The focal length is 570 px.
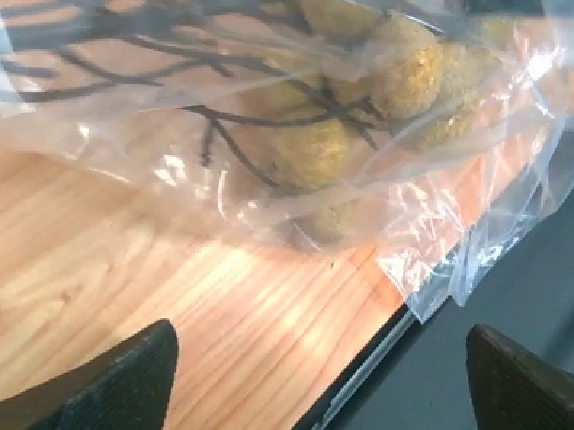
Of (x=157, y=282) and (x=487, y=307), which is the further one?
(x=487, y=307)

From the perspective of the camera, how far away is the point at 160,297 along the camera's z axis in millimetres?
177

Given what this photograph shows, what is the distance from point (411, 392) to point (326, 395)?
0.034 meters

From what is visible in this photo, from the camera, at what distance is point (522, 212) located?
0.235 m

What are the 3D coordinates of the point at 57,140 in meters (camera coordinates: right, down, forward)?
(-0.068, -0.022, 0.175)

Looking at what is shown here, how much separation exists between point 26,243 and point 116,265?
25 millimetres

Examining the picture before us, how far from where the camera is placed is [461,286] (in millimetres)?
219

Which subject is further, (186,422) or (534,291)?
(534,291)

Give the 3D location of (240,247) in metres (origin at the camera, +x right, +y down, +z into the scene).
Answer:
(-0.015, 0.011, 0.190)

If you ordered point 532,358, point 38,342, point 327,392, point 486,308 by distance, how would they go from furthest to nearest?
1. point 486,308
2. point 327,392
3. point 38,342
4. point 532,358

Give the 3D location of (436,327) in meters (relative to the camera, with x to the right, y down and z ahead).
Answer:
(0.057, 0.043, 0.212)

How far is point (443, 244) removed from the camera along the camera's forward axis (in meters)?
0.219

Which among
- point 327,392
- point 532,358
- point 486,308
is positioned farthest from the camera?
point 486,308

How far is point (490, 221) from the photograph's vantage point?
228mm

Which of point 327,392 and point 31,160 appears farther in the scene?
point 327,392

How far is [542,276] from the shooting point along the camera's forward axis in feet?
0.767

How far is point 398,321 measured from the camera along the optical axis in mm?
207

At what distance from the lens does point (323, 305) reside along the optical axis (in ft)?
0.646

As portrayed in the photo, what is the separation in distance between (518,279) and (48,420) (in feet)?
0.645

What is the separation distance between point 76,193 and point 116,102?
0.031 m

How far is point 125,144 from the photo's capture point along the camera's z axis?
182 millimetres

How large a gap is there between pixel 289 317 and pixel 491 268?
91mm

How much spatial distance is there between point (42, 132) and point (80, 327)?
59 millimetres
